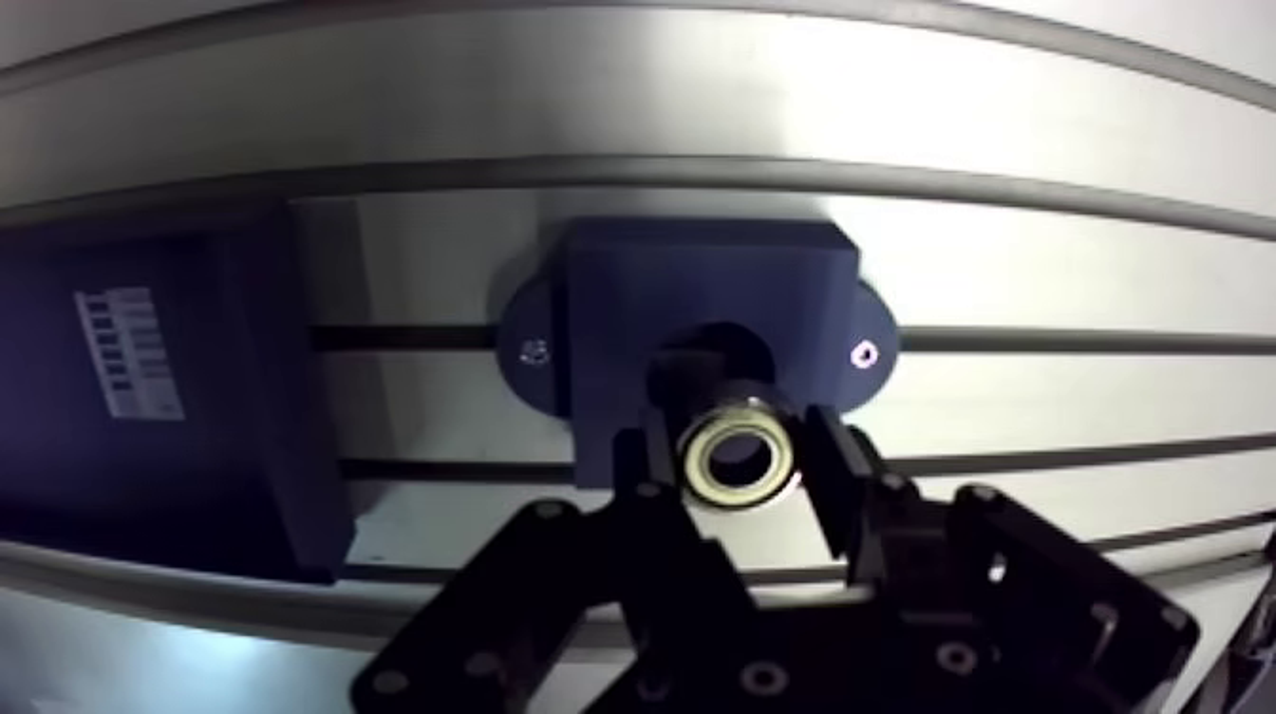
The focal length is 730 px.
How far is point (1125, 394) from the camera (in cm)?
22.6
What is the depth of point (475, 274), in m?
0.21
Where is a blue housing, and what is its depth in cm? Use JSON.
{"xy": [627, 304], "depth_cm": 18.6}
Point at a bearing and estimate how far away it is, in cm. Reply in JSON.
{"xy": [745, 456], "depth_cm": 18.3}
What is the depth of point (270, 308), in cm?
18.9
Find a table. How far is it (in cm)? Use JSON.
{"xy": [760, 97], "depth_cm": 18.3}
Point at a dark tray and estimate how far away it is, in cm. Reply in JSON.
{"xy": [131, 418], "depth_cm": 22.3}
